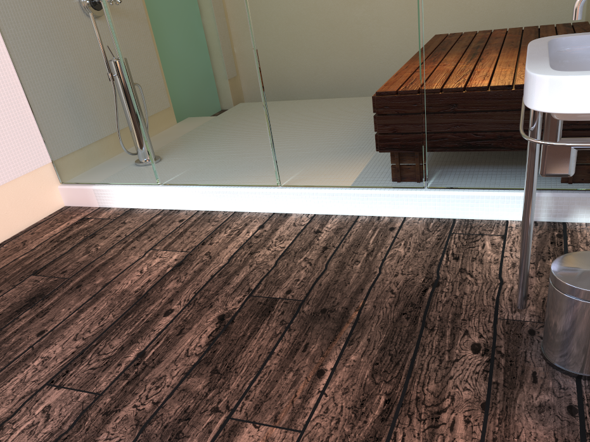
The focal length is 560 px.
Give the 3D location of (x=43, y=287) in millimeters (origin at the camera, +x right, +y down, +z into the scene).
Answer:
(-1047, 278, 2319)

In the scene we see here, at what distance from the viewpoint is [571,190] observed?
225cm

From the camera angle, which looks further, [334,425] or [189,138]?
[189,138]

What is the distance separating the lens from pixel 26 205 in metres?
2.98

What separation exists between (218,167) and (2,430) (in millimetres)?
1546

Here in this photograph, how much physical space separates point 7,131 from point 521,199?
2.47m

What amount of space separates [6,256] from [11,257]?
0.15 ft

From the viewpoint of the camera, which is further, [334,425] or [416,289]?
[416,289]

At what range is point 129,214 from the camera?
117 inches

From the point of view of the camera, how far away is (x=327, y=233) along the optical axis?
2450mm

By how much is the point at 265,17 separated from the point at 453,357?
60.8 inches

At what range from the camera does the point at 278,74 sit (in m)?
2.43

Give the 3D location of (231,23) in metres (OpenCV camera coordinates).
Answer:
(-0.27, -0.83, 2.40)

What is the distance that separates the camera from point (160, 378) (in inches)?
66.1

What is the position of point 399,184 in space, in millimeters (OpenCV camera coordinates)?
(458, -159, 2473)

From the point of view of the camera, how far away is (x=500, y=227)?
230 cm

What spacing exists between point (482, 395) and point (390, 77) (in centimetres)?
132

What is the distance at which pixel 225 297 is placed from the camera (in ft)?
6.77

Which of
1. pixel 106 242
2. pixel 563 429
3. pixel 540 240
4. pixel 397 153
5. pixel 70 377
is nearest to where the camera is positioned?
pixel 563 429

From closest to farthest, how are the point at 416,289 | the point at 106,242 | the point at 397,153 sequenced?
1. the point at 416,289
2. the point at 397,153
3. the point at 106,242

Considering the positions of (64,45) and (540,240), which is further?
(64,45)

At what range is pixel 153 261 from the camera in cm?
242

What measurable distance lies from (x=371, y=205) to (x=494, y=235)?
0.55 metres
